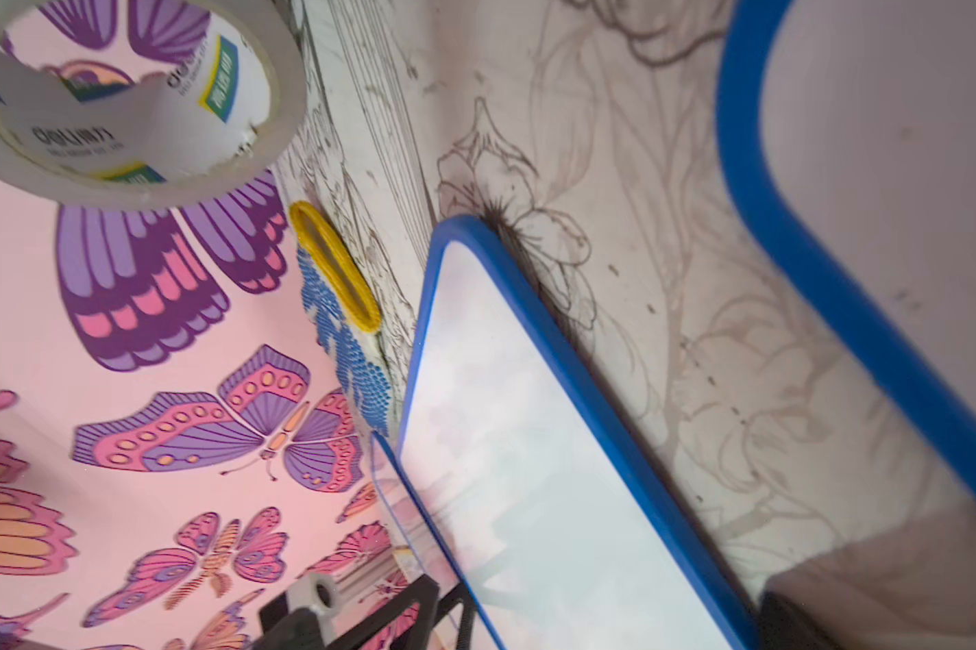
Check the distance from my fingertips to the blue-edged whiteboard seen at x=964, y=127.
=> approx. 9.7 cm
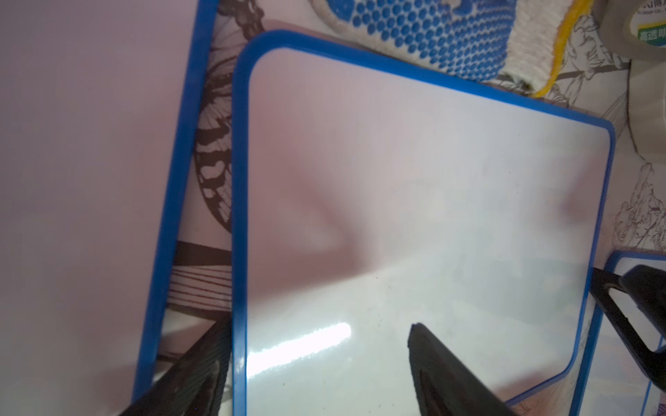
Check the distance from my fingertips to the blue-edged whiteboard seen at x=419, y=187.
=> approx. 8.0 cm
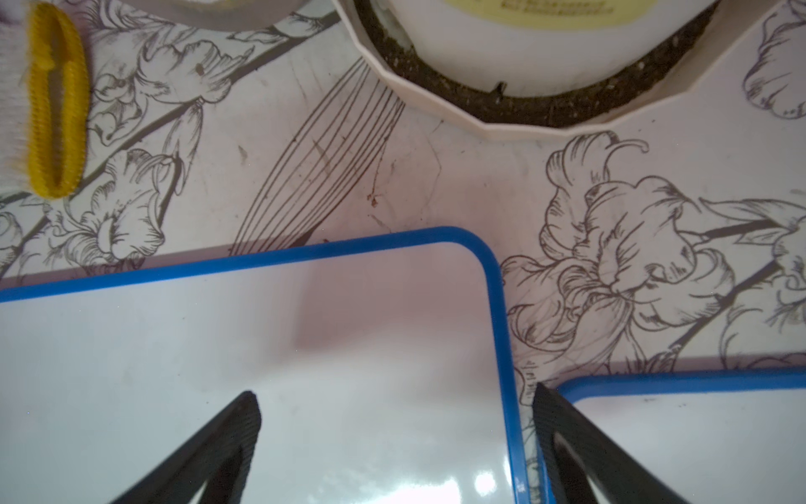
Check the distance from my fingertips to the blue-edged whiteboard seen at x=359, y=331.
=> approx. 3.3 cm
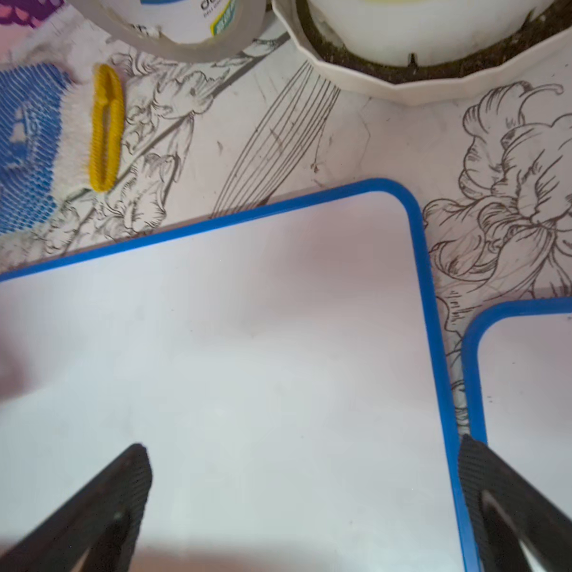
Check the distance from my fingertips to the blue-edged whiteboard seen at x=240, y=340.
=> approx. 8.5 cm
